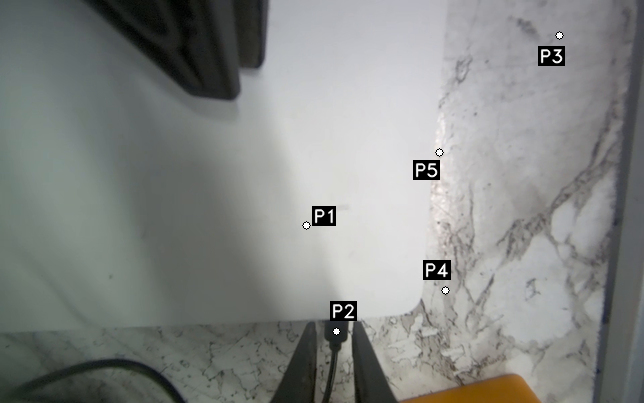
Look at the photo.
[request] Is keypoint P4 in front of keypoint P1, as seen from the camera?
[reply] No
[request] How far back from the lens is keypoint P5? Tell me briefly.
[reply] 87 millimetres, roughly.
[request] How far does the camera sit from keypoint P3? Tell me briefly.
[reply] Its depth is about 77 millimetres.
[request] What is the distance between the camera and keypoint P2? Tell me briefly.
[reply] Maybe 95 millimetres.
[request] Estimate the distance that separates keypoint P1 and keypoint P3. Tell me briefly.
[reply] My estimate is 107 millimetres.
